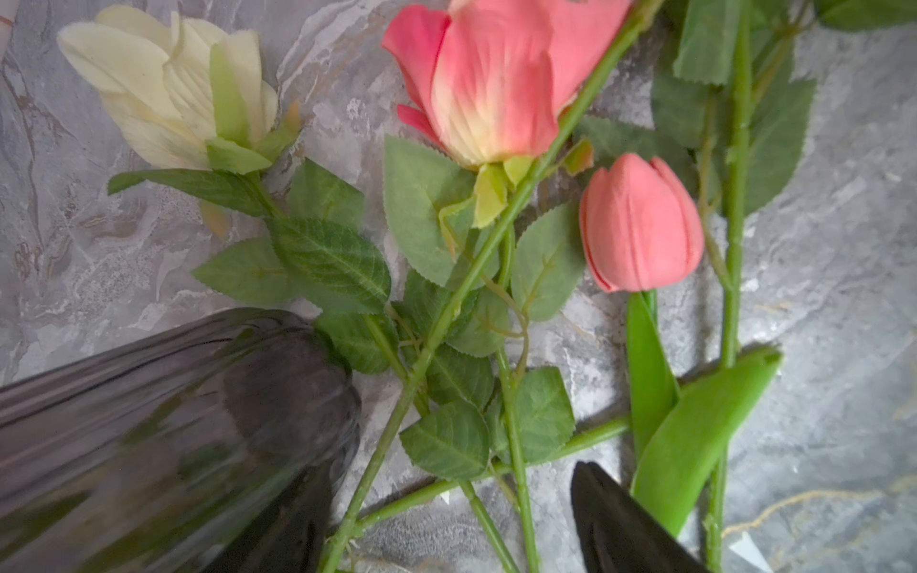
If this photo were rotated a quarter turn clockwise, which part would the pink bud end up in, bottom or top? Bottom
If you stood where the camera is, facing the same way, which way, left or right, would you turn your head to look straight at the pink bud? Right
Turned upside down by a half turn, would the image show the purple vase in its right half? Yes
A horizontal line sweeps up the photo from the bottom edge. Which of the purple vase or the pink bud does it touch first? The purple vase
